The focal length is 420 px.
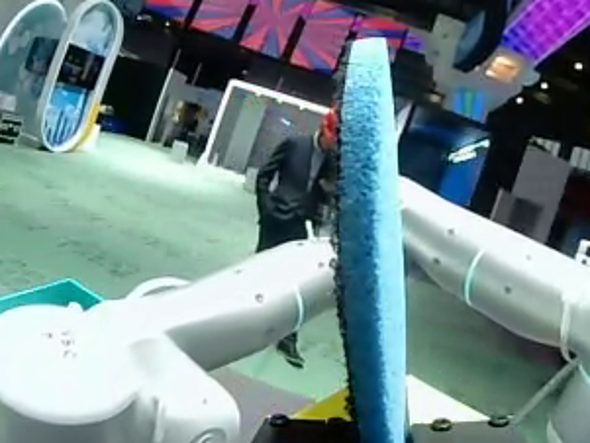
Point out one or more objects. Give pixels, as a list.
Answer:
- insole [371, 249]

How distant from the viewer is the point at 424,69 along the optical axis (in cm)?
623.8

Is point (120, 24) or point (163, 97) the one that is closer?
point (120, 24)

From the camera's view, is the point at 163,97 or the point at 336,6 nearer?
the point at 336,6

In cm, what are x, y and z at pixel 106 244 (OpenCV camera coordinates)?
(-182.8, 19.9, 369.3)

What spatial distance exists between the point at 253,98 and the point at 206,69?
43.36 inches

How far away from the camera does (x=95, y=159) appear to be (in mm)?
6195

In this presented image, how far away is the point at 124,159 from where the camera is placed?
21.916 ft

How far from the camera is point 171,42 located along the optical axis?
23.176ft

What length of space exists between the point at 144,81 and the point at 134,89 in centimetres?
23.9

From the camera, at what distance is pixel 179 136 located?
7518mm

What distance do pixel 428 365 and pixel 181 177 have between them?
5.235 metres

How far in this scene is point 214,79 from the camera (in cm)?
728.4

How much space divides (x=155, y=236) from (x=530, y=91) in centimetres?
571.8

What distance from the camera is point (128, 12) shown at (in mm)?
6785

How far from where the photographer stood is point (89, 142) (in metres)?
6.150

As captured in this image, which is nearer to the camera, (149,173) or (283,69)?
(149,173)

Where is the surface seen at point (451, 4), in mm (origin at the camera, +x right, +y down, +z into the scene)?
(2306, -3529, 5677)
